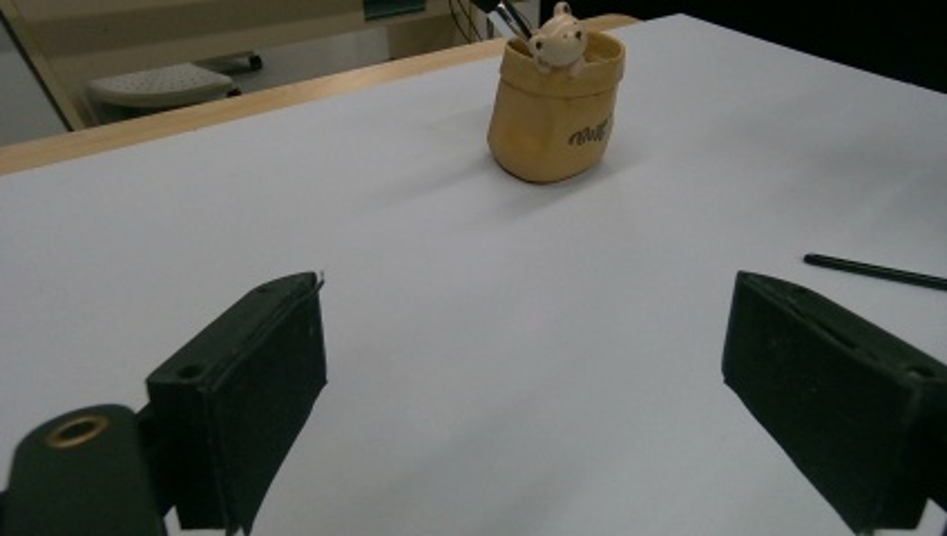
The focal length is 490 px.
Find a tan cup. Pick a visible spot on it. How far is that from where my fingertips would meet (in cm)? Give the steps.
Where the fingertips would meet: pixel (515, 299), depth ~ 11.4 cm
Tan cup: pixel (555, 106), depth ~ 28.9 cm
Forward = object depth - fingertip depth = 28.9 - 11.4 = 17.5 cm
Right of the fingertips ~ 3.8 cm
Down from the fingertips ~ -10.4 cm
Straight-line distance = sqrt(forward**2 + right**2 + down**2) = sqrt(17.5**2 + 3.8**2 + (-10.4)**2) = 20.7 cm
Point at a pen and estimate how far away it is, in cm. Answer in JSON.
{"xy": [919, 280], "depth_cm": 26.0}
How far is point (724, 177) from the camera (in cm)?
33.9
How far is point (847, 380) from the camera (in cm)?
6.7
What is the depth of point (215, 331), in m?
0.069
